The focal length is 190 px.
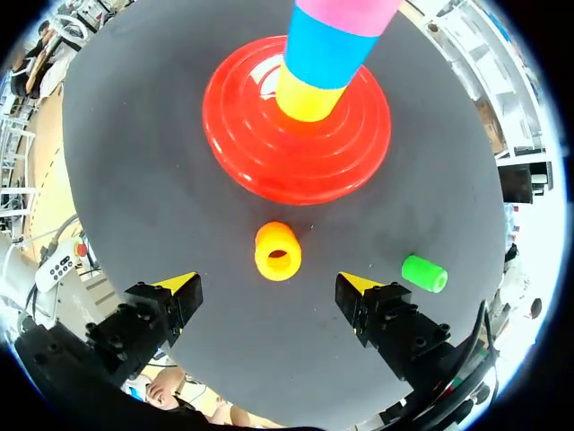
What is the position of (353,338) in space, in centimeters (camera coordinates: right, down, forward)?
(9.2, 15.3, 17.1)

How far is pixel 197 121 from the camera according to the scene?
150 millimetres

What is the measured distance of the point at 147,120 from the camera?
0.481 ft

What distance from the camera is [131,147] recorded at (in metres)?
0.147

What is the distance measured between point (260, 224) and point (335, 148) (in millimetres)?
86

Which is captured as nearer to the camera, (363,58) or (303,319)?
(363,58)

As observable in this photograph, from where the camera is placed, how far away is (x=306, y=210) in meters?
0.159

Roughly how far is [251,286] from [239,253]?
0.110 feet

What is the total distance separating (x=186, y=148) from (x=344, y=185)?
0.139 meters

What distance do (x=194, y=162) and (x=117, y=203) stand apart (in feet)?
0.336

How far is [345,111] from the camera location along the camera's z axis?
132 mm

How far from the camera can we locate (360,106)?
133 millimetres

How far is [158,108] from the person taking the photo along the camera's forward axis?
0.146 metres

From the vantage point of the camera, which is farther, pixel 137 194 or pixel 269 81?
pixel 137 194

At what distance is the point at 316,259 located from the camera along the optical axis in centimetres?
16.3

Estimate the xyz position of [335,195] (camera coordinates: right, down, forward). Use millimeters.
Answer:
(46, -11, 141)

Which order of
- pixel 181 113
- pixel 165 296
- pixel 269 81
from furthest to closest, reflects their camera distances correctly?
pixel 181 113 > pixel 269 81 > pixel 165 296
